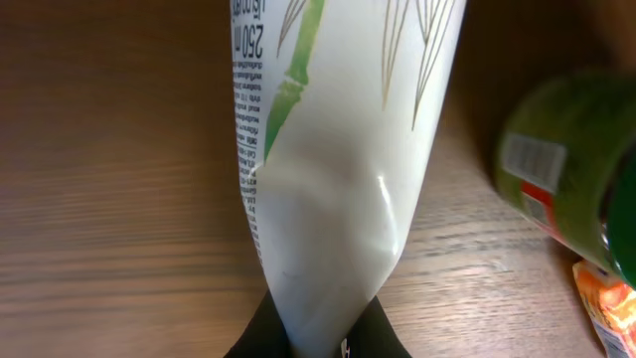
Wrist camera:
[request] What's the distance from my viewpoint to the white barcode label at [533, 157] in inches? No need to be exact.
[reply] Approximately 5 inches.
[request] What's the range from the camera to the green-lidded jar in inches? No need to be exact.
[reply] 4 inches from the camera.
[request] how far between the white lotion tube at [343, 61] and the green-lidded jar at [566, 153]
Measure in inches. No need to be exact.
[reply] Just about 4 inches.
